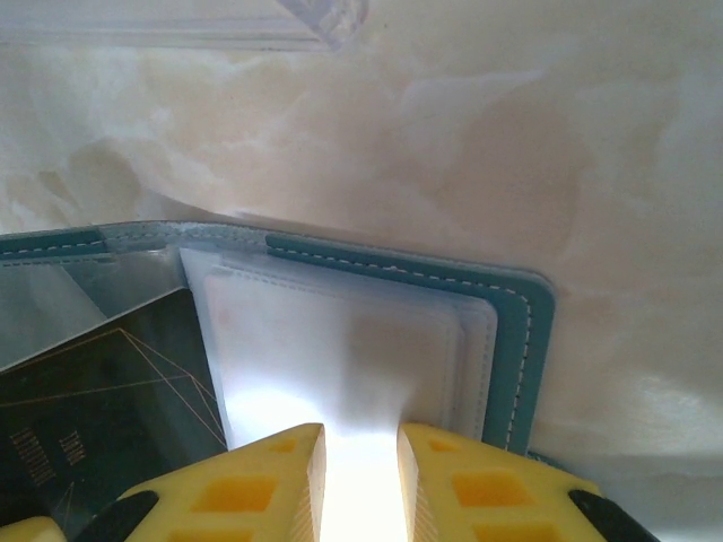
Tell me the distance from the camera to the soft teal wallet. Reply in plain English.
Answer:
The camera is 4.0 inches from the soft teal wallet.
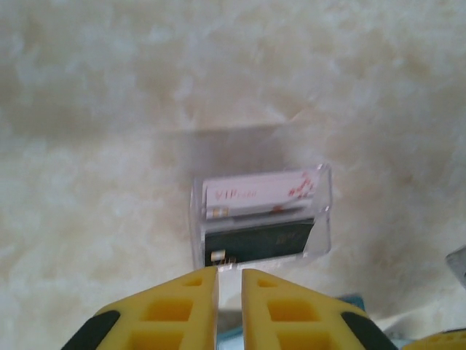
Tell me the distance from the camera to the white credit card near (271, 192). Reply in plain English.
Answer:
The camera is 8.4 inches from the white credit card near (271, 192).
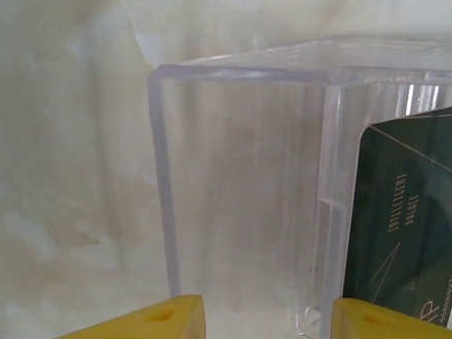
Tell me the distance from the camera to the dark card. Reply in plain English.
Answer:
The camera is 3.8 inches from the dark card.
